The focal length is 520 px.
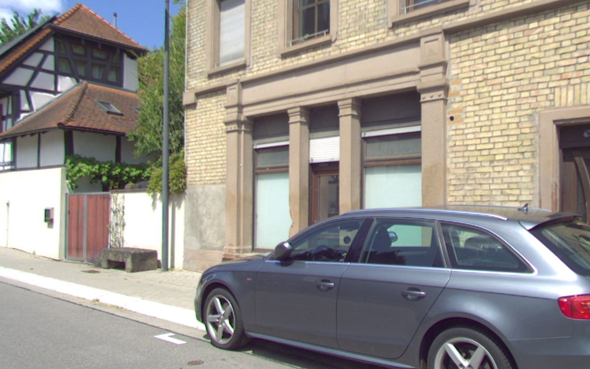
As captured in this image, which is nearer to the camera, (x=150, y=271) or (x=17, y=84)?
(x=150, y=271)

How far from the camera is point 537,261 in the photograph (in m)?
3.32

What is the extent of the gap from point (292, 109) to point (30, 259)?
11014 mm

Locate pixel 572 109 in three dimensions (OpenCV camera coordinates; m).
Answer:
(3.36, -0.88, 6.12)

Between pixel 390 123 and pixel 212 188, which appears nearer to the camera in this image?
pixel 390 123

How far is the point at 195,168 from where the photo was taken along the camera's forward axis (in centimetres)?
1172

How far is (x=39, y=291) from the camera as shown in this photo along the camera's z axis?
397 inches

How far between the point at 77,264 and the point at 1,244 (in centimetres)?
479

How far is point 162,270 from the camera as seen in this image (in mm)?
11792

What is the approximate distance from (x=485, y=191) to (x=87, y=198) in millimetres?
11694

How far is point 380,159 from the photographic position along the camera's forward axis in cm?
850

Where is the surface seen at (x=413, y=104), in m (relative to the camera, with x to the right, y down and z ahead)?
(1.85, -1.20, 8.04)

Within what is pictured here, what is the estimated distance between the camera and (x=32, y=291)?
10159mm

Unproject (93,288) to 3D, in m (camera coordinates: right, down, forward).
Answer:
(-3.61, 1.82, 9.67)

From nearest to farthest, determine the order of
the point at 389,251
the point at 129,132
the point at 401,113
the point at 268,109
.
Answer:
1. the point at 389,251
2. the point at 401,113
3. the point at 268,109
4. the point at 129,132

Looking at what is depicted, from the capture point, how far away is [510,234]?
3.51 m

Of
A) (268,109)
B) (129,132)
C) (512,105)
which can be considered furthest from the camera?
(129,132)

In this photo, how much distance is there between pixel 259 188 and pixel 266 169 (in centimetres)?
49

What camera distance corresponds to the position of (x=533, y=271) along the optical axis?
337 centimetres

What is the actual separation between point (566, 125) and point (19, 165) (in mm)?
17233

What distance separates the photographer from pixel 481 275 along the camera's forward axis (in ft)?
16.8

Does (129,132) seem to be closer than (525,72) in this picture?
No

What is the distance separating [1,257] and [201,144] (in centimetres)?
875
